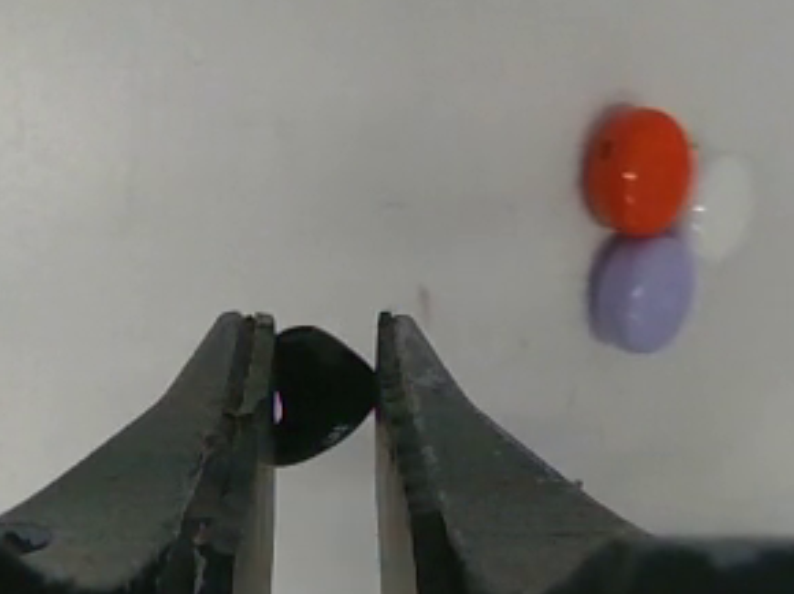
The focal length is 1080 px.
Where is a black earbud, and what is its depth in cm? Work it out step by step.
Location: (321, 392)
Opposite edges: (324, 332), (324, 450)
Span in the image = 450 - 332 = 118 px
True span ≈ 1.6 cm
Distance = focal length · true span / span in the image = 1080 · 1.6 / 118 = 14.6 cm
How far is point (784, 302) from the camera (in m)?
0.527
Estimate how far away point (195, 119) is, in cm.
29.8
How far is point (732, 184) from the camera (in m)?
0.442
